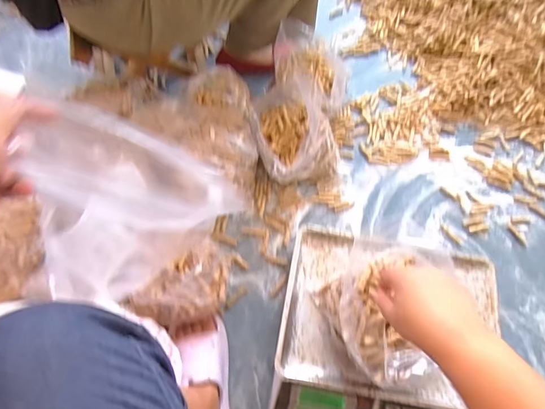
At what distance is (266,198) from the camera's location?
31.24 inches

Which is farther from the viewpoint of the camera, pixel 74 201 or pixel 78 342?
pixel 74 201

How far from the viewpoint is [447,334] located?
0.299 metres

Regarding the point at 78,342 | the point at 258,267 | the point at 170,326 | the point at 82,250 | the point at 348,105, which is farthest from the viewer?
the point at 348,105

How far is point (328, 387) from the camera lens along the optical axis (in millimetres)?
532

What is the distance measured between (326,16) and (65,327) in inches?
41.39

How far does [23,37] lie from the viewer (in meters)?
0.971

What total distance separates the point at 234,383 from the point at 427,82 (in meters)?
0.819

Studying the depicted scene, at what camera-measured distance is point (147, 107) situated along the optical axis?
778 mm

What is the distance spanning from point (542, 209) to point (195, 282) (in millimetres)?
738

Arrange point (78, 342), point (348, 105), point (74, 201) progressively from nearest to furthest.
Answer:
point (78, 342)
point (74, 201)
point (348, 105)

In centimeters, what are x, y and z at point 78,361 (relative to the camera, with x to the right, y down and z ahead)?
(-13.4, 10.9, 26.5)

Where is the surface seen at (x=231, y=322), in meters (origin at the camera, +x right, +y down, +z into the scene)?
(-0.073, 0.214, 0.680)

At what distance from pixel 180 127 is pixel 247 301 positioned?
36.5 cm

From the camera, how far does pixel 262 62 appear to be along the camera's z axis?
91.4cm

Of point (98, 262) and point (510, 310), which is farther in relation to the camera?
point (510, 310)

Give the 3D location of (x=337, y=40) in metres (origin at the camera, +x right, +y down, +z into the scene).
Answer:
(0.177, -0.444, 1.009)

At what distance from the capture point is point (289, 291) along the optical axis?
23.21 inches

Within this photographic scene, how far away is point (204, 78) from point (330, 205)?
0.377 m

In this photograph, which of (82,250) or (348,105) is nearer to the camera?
(82,250)

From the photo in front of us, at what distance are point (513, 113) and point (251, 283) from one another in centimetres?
74.2

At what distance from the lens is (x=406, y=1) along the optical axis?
1.024 meters

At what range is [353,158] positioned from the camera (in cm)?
84.5
